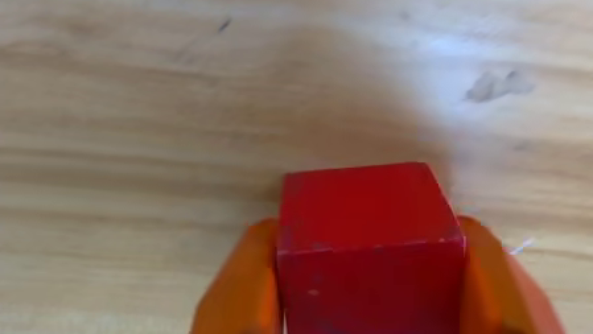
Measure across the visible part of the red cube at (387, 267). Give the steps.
Real size: about 4.1 cm
Opposite edges: (277, 278), (464, 261)
Apparent size = sqrt((464 - 277)^2 + (278 - 261)^2) = 188 px
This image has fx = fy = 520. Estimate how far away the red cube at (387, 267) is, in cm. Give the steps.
Distance from the camera = focal length * real size / apparent size = 520 * 4.1 / 188 = 11.3 cm
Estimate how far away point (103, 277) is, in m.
0.158
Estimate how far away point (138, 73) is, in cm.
12.9
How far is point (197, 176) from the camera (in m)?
0.143
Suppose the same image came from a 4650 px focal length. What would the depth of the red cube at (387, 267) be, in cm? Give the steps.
Distance from the camera = focal length * real size / apparent size = 4650 * 4.1 / 188 = 101.4 cm
